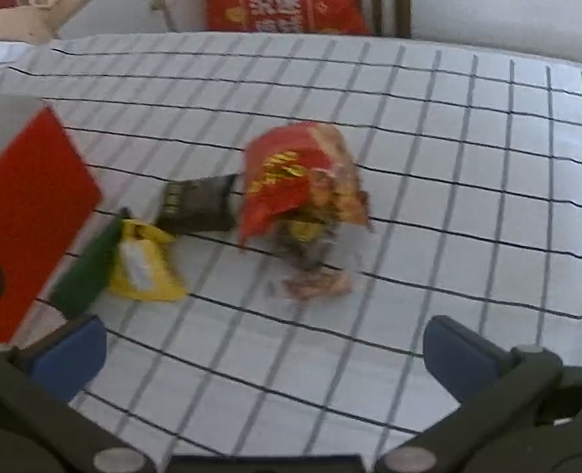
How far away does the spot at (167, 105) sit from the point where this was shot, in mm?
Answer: Depth: 480 millimetres.
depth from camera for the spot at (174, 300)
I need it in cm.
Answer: I'd say 33.5 centimetres.
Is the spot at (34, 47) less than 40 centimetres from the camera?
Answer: No.
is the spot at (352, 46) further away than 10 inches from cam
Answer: Yes.
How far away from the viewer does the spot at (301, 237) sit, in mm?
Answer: Roughly 318 millimetres from the viewpoint.
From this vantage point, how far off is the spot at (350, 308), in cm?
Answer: Roughly 31.0 centimetres.
